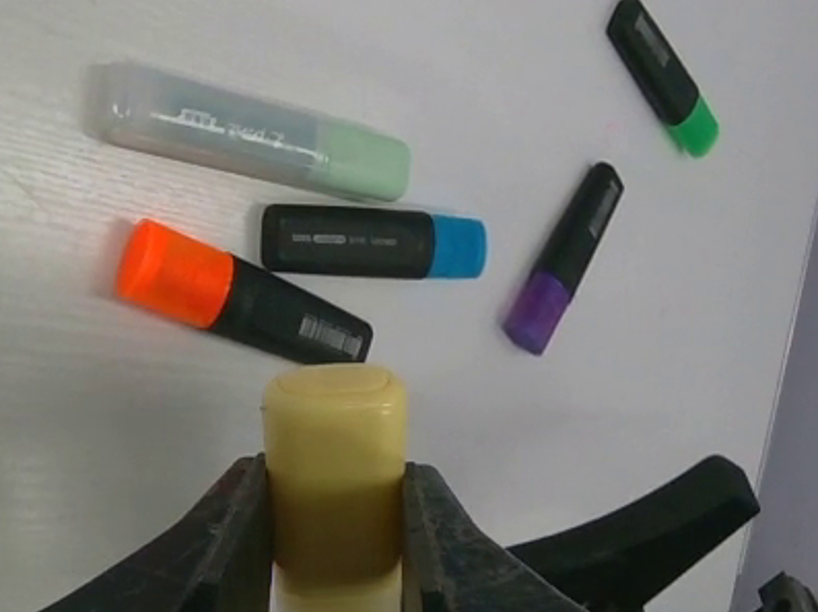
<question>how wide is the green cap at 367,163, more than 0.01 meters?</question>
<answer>Yes.</answer>
